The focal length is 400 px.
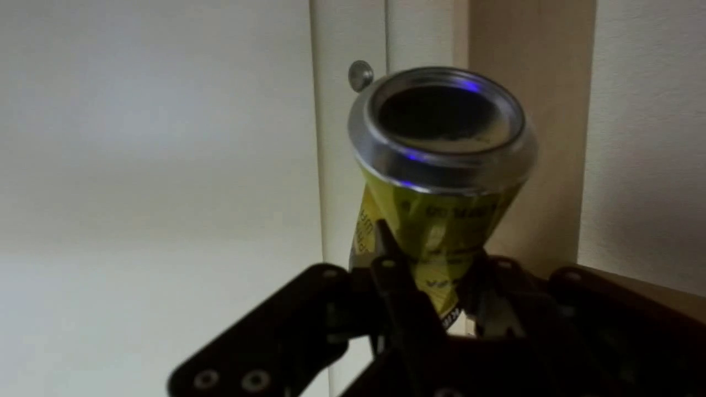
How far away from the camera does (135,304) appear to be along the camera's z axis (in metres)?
0.683

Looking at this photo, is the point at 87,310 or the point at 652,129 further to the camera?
the point at 87,310

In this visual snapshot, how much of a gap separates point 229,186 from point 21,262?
33.2 cm

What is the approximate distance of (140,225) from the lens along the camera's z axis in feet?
2.149

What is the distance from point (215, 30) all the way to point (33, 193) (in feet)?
1.207

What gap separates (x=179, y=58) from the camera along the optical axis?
2.023ft

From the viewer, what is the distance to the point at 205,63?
625 millimetres

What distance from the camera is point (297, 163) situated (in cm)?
70.3

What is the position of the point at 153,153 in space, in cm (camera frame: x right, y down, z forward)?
(-31.3, -7.4, 63.6)

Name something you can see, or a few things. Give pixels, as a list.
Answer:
- can [442, 189]

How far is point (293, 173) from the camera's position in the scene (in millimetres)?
705

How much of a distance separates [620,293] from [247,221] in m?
0.640

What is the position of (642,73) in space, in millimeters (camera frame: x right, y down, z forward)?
(310, -136, 433)

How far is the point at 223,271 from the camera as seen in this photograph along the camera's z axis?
70.7 centimetres

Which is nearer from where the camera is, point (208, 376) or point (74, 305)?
point (208, 376)

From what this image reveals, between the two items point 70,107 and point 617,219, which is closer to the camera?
point 617,219

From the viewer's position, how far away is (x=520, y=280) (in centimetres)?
11.9

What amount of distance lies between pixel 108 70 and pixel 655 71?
2.302 feet
